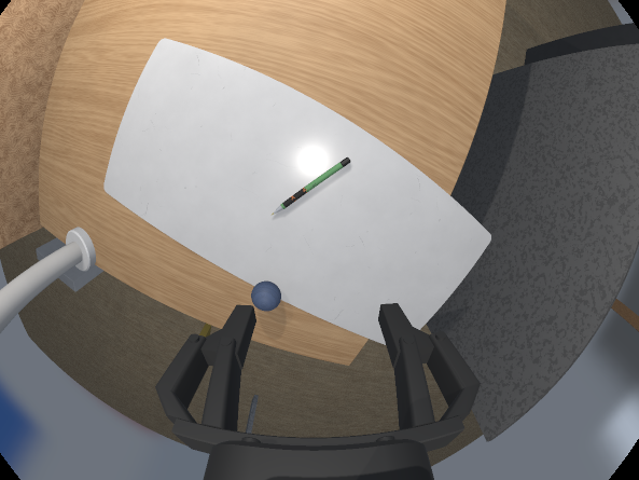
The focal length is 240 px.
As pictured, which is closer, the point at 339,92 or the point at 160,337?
the point at 339,92

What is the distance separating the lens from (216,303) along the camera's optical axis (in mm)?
356

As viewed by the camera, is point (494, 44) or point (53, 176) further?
point (53, 176)

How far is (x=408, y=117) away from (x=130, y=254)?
0.48 metres

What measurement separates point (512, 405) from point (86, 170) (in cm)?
92.3

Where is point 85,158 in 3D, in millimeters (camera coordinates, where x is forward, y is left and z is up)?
(256, 412, 141)

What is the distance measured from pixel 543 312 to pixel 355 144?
49.1 cm

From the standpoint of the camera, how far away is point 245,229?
31.0cm

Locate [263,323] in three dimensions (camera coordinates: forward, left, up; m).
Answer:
(0.370, 0.092, -0.137)

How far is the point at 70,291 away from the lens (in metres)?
1.32

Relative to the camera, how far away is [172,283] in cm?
34.2

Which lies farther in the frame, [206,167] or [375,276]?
[375,276]

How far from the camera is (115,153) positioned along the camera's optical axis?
260 mm

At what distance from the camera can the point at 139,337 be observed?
1458 millimetres

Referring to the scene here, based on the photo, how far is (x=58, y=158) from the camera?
24.7 cm

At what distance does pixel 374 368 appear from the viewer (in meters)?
1.55

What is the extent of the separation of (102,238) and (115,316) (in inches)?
70.60
